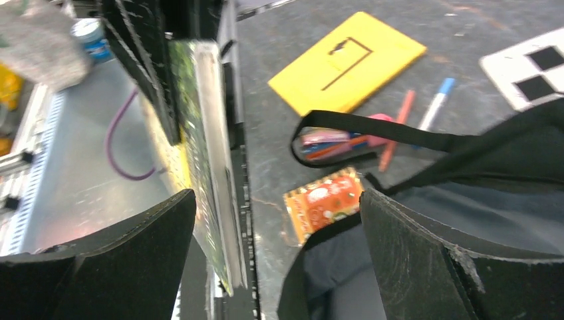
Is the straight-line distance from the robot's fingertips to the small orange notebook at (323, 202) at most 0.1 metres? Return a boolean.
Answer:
false
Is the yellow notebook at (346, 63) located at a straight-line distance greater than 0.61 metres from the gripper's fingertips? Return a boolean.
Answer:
false
